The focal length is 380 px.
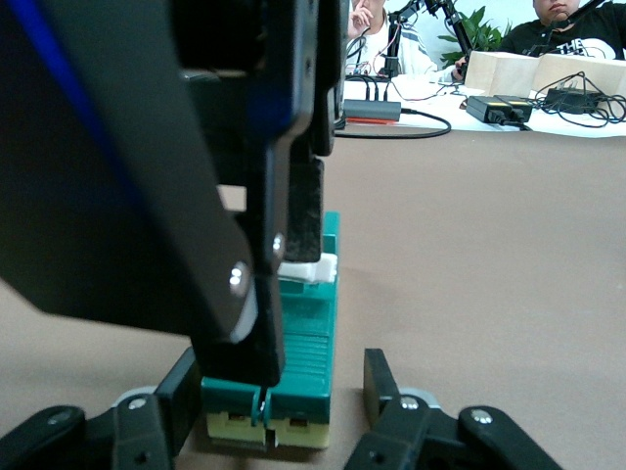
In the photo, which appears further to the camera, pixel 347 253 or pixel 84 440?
pixel 347 253

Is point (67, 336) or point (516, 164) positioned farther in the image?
point (516, 164)

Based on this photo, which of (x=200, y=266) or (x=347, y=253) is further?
(x=347, y=253)

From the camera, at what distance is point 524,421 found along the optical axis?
14.8cm

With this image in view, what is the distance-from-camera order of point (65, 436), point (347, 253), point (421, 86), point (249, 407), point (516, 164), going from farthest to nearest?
1. point (421, 86)
2. point (516, 164)
3. point (347, 253)
4. point (249, 407)
5. point (65, 436)

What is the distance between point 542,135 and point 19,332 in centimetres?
64.1

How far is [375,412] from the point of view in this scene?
12.9cm

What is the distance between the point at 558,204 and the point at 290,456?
325 millimetres

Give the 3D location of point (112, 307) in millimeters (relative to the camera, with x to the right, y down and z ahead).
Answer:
(-37, 13, 69)

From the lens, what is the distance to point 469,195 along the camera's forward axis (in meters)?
0.349

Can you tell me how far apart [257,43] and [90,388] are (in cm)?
15.0

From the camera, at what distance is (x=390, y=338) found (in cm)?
18.6

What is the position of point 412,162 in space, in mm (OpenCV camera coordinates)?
(109, -87, 429)

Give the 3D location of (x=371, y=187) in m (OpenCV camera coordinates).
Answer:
(0.052, -0.049, 0.359)

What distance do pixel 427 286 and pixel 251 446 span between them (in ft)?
0.442

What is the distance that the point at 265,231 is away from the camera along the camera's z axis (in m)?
0.090

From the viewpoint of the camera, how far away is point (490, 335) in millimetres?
189

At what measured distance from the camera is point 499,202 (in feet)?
1.106

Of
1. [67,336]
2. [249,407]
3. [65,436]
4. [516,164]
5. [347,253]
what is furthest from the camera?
[516,164]

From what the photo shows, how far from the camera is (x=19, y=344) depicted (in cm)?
17.5

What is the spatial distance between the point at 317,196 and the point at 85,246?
8.3 centimetres

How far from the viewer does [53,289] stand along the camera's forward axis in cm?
6.7

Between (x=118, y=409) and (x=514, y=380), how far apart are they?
15.5 centimetres
